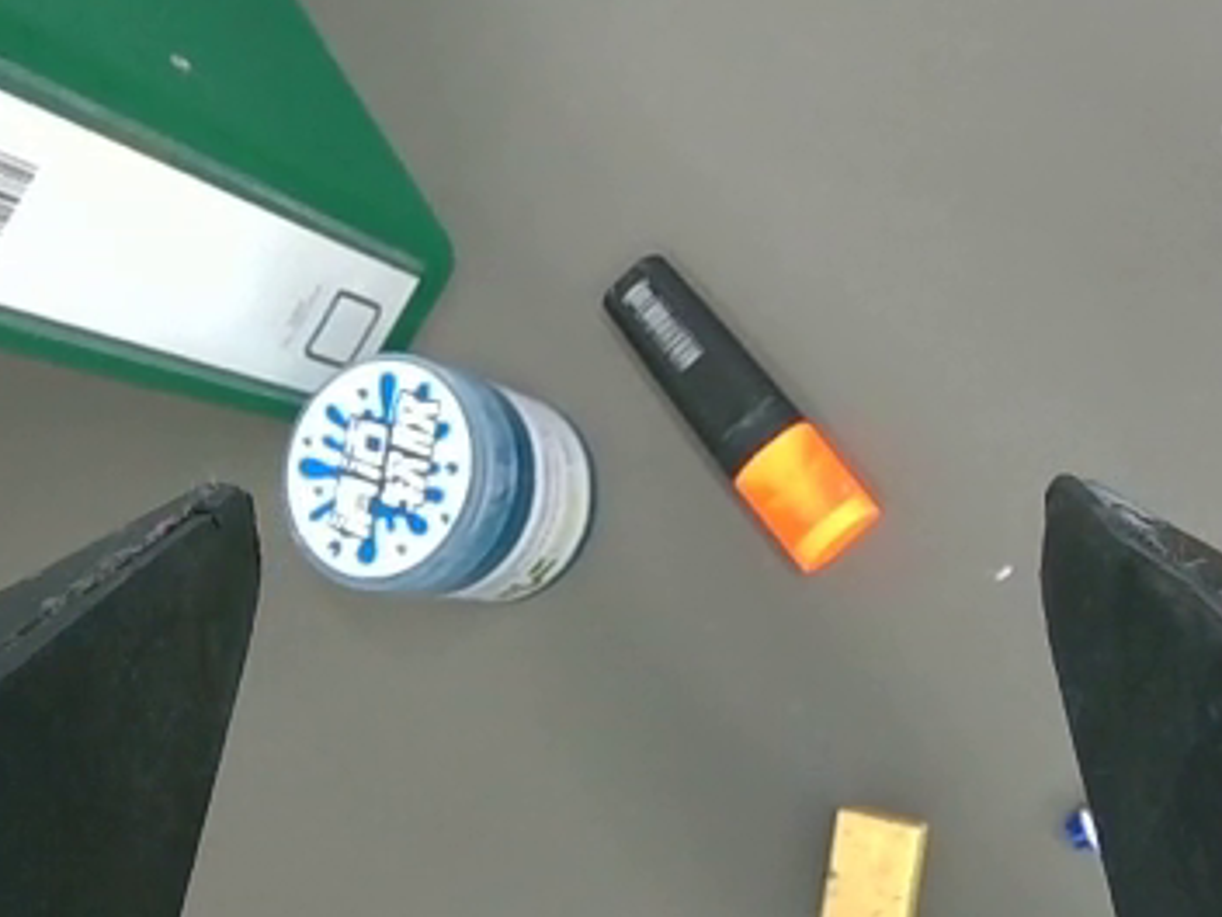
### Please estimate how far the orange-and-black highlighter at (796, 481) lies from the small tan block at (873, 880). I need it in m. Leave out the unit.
0.104

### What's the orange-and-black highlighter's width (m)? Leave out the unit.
0.027

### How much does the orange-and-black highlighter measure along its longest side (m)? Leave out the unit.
0.106

